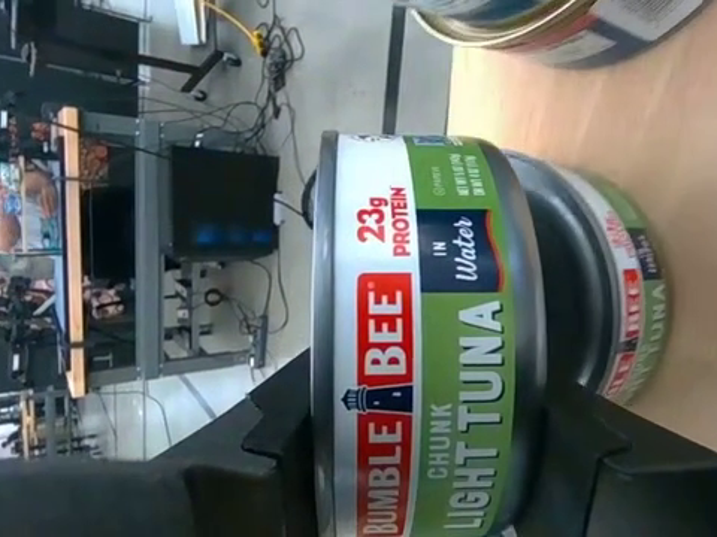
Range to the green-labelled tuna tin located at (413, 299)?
About 0.07 m.
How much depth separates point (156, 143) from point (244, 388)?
It's 0.43 m deeper.
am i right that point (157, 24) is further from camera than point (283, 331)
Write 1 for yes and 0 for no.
1
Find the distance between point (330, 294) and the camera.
About 0.07 m.
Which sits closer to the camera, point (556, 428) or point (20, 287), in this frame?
Point (556, 428) is closer to the camera.
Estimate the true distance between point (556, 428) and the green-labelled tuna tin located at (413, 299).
They're about 0.03 m apart.
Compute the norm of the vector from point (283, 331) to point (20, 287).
They're about 1.31 m apart.
